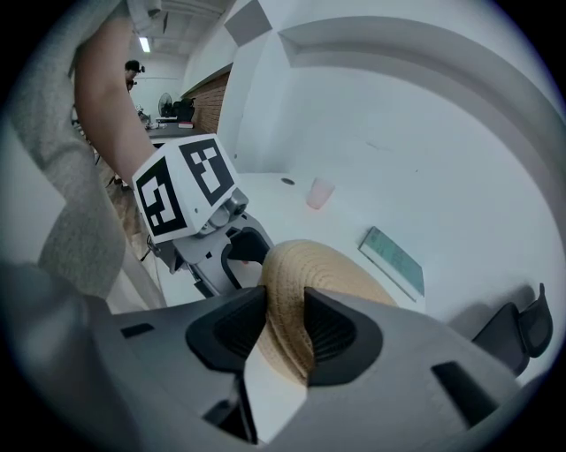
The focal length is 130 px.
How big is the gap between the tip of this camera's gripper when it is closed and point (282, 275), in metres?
0.012

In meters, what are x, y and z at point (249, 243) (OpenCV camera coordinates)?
(-0.050, 0.030, 0.187)

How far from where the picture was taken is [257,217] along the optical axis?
1.155ft

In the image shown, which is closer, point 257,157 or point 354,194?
point 354,194

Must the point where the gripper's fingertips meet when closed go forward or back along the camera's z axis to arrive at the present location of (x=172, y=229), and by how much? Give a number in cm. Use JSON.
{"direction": "back", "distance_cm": 2.8}

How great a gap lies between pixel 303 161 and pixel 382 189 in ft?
1.249

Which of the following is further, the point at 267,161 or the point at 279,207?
the point at 267,161

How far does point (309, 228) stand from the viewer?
0.385 m

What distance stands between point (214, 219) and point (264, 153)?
82.2 centimetres

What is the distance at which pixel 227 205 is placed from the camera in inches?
4.99

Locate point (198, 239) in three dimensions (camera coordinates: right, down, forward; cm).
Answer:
(-7.7, 1.5, 10.6)

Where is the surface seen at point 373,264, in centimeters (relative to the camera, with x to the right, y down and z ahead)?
(26.6, 12.6, 34.5)

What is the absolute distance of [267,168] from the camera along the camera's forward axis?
32.26 inches

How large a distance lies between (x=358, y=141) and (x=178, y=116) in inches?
98.35

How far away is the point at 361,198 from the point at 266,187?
374 millimetres

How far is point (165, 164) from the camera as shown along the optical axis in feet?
0.207

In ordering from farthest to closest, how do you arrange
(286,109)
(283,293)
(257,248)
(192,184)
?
(286,109) > (257,248) > (283,293) > (192,184)

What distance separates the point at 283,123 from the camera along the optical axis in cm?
63.8

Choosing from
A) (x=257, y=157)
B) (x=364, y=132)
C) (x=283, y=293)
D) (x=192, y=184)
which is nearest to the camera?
(x=192, y=184)

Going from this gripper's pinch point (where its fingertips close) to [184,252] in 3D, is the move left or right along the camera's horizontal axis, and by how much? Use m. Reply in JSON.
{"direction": "left", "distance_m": 0.075}

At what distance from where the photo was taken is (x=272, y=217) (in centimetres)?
37.1

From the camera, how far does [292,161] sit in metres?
0.670

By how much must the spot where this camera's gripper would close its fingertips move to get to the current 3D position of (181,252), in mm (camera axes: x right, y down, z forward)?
(-76, -28, -17)

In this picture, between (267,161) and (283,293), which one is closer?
(283,293)

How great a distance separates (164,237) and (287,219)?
0.323m

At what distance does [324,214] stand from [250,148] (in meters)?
0.603

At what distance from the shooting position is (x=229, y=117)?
0.674 m
